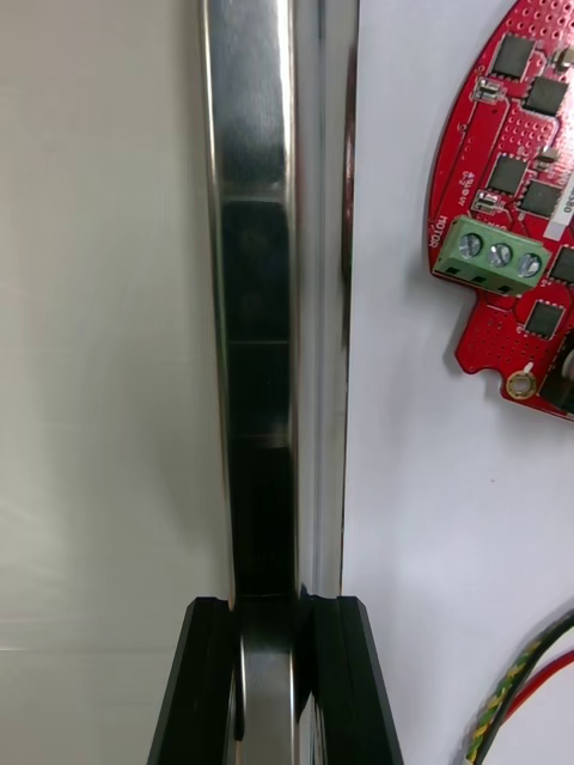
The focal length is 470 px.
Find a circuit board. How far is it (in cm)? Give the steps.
Position in the image: (514, 215)
Edge pixels: (500, 23), (500, 375)
Size in pixels = 375 - 23 = 352 px
Physical size ≈ 6.6 cm
Distance = focal length · physical size / size in pixels = 470 · 6.6 / 352 = 8.8 cm
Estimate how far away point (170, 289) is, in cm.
9.7
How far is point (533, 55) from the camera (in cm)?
8.4
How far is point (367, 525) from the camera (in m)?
0.115
